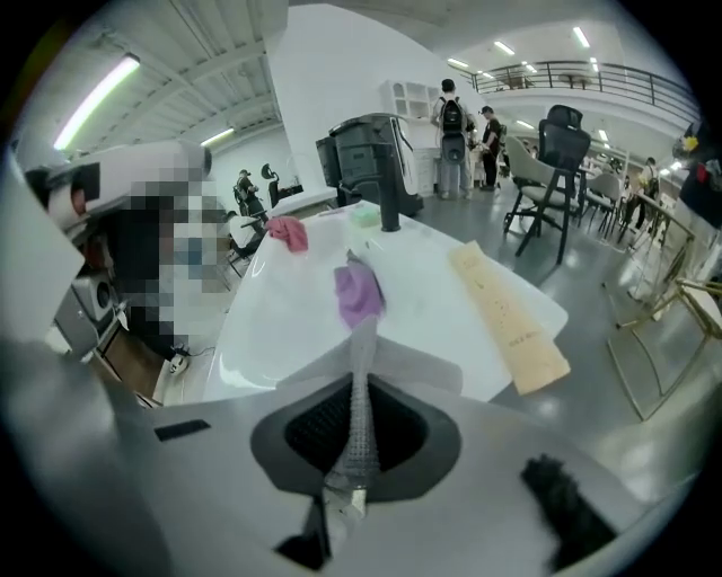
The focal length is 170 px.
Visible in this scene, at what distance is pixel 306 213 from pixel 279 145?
13.024ft

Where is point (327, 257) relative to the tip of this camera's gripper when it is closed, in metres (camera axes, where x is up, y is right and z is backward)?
(0.157, -0.110, -0.417)

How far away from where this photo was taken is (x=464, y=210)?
1741 mm

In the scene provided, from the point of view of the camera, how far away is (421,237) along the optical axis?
310 millimetres

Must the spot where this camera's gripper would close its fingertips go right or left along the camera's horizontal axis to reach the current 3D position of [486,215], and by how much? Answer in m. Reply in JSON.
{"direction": "right", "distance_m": 1.362}

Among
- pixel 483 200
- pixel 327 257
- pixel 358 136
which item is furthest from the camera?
pixel 483 200

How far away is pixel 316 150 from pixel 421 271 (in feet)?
5.89

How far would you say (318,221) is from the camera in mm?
546

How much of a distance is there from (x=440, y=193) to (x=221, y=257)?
3.25m

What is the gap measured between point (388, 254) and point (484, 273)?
6.58 inches

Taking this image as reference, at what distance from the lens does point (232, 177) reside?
307.3 centimetres

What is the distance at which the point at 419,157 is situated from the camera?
1949 mm

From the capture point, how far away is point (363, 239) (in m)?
0.39

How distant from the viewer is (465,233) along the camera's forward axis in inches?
51.08

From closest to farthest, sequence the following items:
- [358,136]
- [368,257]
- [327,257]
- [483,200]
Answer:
[368,257] → [327,257] → [358,136] → [483,200]

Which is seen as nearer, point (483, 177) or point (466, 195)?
point (466, 195)

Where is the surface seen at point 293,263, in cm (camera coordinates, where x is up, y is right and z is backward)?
(8.1, -21.2, -48.1)

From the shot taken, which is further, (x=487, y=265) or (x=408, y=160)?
(x=408, y=160)

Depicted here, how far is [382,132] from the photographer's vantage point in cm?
109.7

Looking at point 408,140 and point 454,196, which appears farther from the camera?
point 454,196

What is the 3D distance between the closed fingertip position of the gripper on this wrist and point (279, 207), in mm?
1197

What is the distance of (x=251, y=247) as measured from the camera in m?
1.75

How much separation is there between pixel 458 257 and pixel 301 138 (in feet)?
6.20

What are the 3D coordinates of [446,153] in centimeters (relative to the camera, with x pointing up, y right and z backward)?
(184.3, 109.6, -179.0)

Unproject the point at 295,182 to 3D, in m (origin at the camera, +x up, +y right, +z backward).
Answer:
(1.929, -1.240, -2.592)

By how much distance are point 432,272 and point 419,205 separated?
69.08 inches
